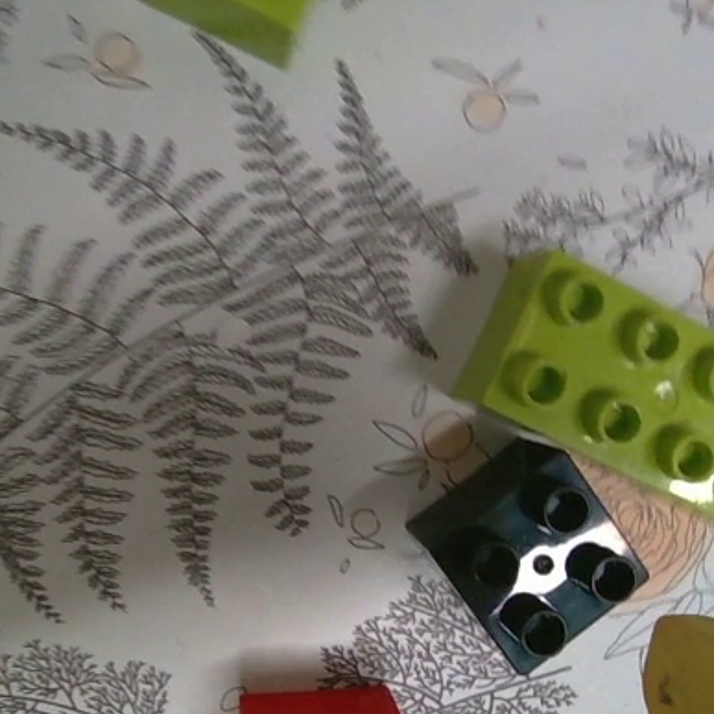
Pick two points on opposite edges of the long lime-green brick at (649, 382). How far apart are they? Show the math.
Actual size ~ 3.1 cm
Edges: (608, 466), (683, 316)
Size in the image = sqrt((683 - 608)**2 + (466 - 316)**2) = 168 px
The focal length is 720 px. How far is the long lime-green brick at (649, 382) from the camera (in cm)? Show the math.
Distance from the camera = focal length * actual size / size in the image = 720 * 3.1 / 168 = 13.3 cm
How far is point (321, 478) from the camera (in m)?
0.147
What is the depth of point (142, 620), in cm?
14.5
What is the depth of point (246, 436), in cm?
14.5
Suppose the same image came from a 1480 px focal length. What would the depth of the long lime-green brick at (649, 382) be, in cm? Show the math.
Distance from the camera = focal length * actual size / size in the image = 1480 * 3.1 / 168 = 27.3 cm
